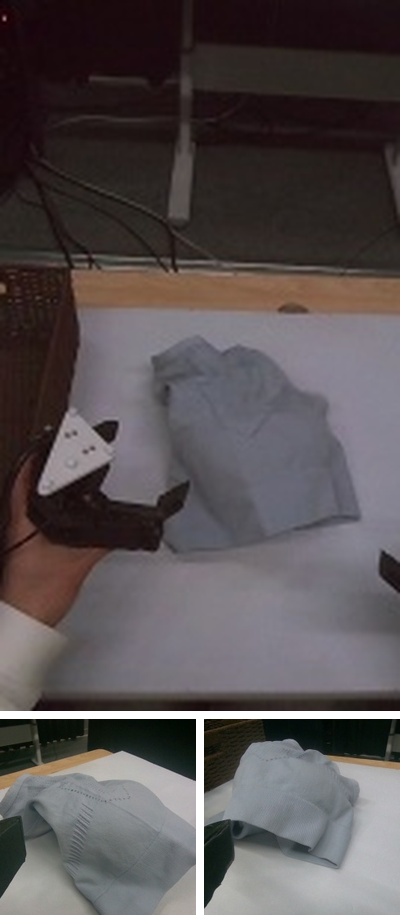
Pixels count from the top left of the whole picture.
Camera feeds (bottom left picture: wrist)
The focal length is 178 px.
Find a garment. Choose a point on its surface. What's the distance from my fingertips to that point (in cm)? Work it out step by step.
Where the fingertips would meet: pixel (110, 829), depth: about 11.4 cm
Garment: pixel (114, 829), depth: about 18.9 cm
Ahead = object depth - fingertip depth = 18.9 - 11.4 = 7.5 cm
Right of the fingertips: about 1.1 cm
Down from the fingertips: about 0.5 cm
Total distance = sqrt(ahead^2 + right^2 + down^2) = sqrt(7.5^2 + 1.1^2 + 0.5^2) = 7.6 cm
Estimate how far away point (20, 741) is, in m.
1.64
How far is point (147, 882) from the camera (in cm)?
20.9
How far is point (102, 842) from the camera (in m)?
0.19
